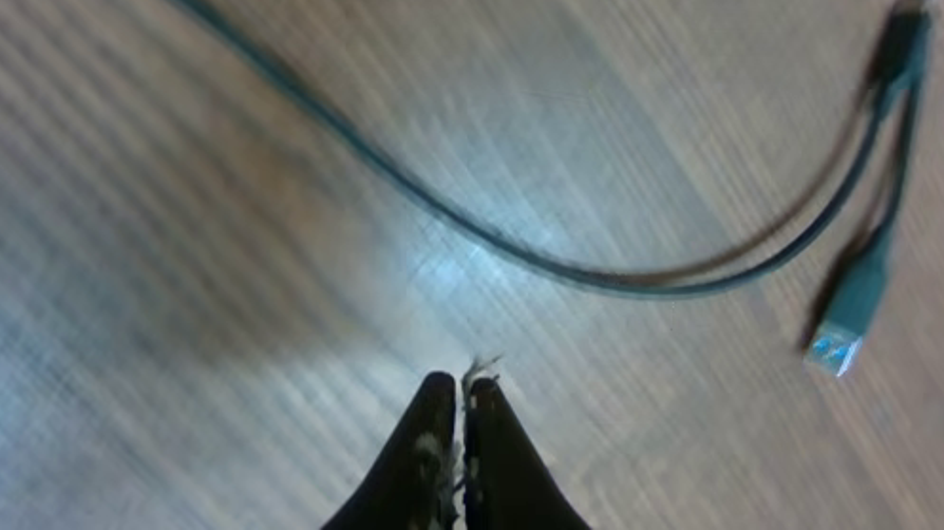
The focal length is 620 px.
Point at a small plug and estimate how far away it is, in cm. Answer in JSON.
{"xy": [853, 293], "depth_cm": 20.9}
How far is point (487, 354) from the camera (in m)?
0.184
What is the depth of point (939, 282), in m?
0.227
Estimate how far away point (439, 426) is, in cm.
7.6
